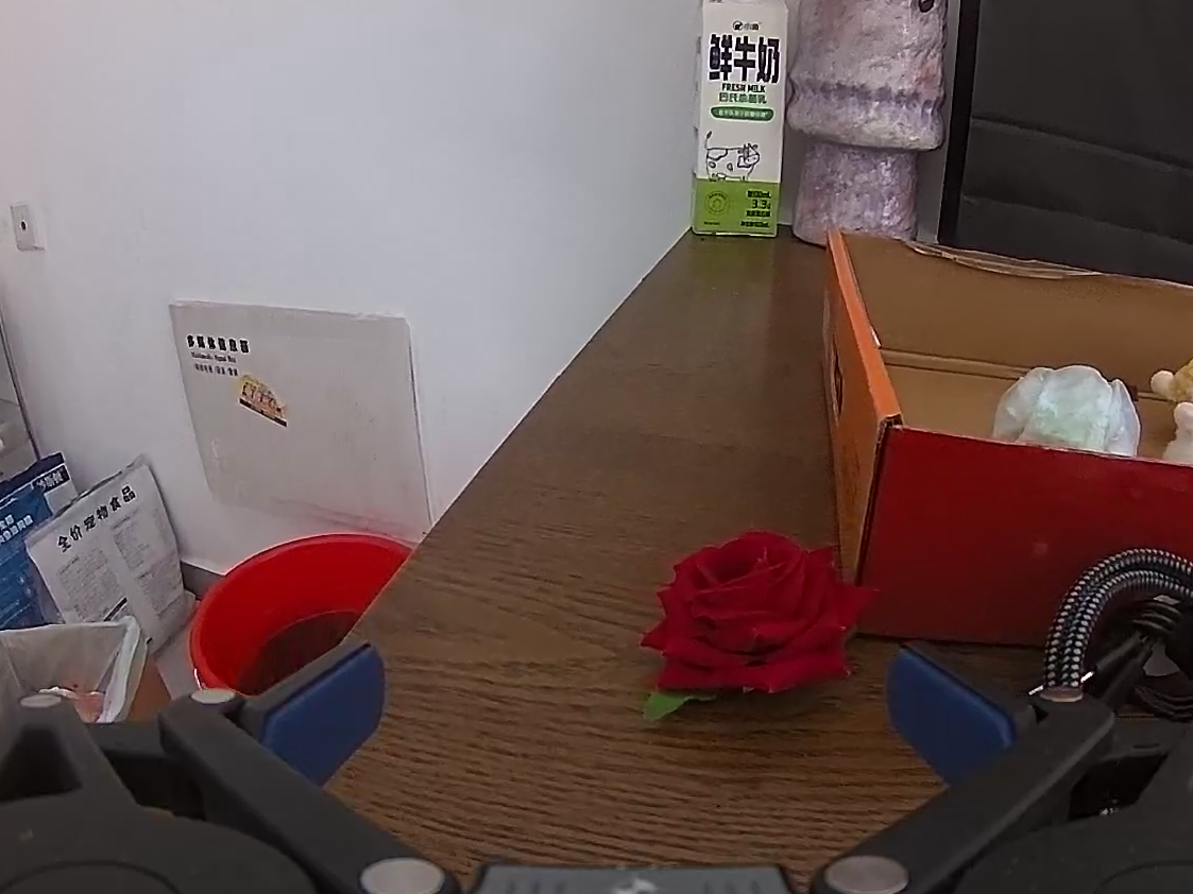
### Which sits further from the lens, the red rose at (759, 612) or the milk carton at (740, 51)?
milk carton

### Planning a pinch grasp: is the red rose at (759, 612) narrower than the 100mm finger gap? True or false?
True.

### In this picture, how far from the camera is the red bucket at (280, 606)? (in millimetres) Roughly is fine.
1009

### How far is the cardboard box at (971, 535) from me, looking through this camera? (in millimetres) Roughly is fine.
201

